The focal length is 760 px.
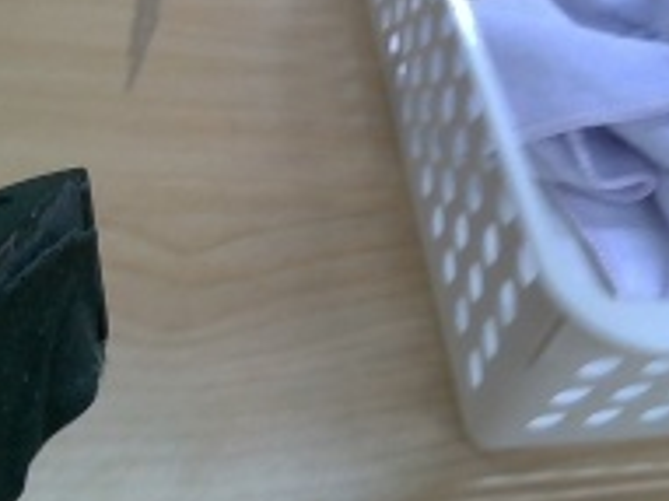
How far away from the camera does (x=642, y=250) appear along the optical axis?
23.6 centimetres

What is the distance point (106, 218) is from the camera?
0.226 meters

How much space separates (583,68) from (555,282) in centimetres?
11.4

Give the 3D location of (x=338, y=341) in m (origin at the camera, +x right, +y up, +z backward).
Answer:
(0.001, -0.025, -0.212)

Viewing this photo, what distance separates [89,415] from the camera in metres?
0.192

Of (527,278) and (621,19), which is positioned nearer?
(527,278)

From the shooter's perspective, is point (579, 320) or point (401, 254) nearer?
point (579, 320)

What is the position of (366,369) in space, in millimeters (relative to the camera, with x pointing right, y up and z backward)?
(9, -32, -208)

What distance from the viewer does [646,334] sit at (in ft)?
0.415

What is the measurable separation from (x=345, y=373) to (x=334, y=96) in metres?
0.106

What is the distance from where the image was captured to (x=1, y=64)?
0.255 meters

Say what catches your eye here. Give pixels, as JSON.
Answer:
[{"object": "basket", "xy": [625, 362]}]

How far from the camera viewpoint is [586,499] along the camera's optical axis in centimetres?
19.5

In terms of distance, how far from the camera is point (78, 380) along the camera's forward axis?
8.7 centimetres

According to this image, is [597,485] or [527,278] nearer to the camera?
[527,278]

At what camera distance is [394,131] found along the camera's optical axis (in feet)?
0.855

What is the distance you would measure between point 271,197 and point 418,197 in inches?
1.80

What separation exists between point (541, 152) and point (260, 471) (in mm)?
128
